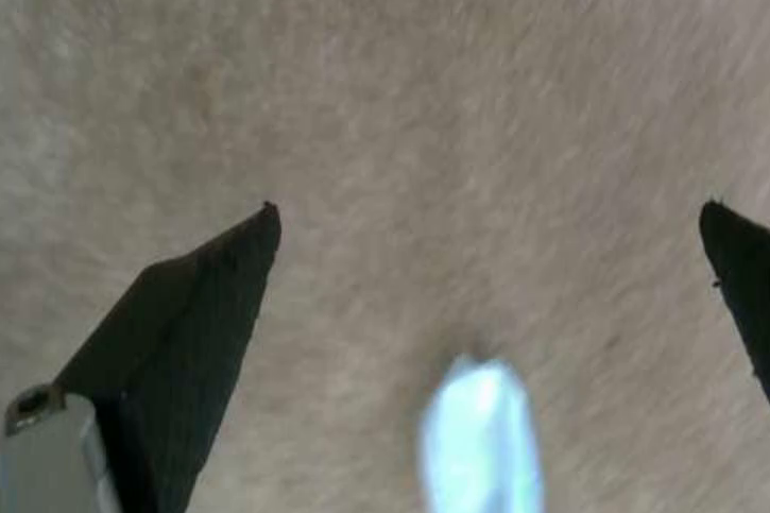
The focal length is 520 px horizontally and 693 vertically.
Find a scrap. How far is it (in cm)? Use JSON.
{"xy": [482, 455], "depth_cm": 26.5}
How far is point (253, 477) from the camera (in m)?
0.280
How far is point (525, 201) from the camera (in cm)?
28.1
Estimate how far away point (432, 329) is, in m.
0.283
